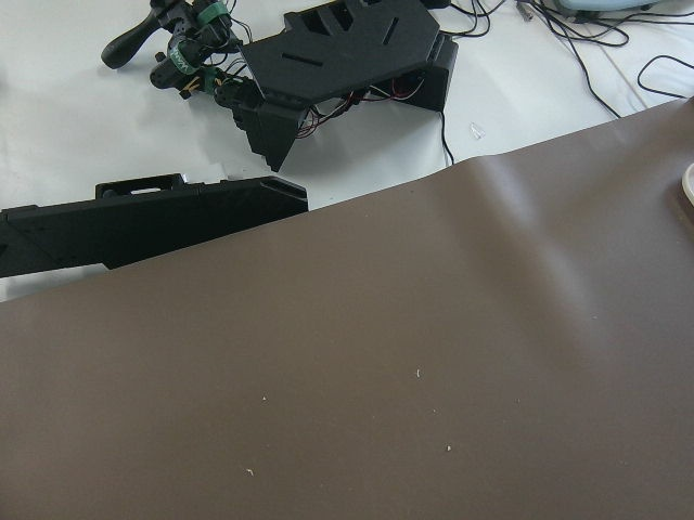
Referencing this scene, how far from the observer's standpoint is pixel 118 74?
0.767 m

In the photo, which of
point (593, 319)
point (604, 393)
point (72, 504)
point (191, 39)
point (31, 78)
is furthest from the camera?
point (31, 78)

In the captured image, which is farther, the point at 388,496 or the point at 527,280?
the point at 527,280

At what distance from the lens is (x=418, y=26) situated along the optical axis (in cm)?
64.5

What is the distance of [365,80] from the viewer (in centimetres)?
60.3

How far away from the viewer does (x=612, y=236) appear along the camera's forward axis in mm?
552

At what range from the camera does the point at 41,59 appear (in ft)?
2.548

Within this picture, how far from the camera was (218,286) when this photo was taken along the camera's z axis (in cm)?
51.7

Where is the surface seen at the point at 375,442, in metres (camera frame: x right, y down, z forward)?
(0.026, 0.163, 0.458)

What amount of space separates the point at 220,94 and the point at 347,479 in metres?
0.501

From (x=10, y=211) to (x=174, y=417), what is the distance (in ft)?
0.848

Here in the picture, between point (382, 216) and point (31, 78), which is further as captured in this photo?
point (31, 78)

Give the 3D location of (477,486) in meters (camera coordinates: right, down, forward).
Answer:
(0.115, 0.198, 0.445)

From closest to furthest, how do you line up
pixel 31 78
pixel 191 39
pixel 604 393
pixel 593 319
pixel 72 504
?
pixel 72 504 → pixel 604 393 → pixel 593 319 → pixel 191 39 → pixel 31 78

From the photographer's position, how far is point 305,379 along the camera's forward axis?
480 millimetres

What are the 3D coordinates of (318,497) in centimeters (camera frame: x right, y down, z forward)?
(-2.5, 20.4, 43.8)

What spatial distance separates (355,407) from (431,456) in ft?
0.263

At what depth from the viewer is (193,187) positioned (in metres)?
0.509

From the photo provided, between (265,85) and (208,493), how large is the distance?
440mm

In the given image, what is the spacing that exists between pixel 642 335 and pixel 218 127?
59.6 cm

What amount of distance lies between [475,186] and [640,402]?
10.74 inches

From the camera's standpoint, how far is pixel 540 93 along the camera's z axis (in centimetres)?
78.0

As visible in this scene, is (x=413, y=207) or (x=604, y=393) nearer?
(x=604, y=393)
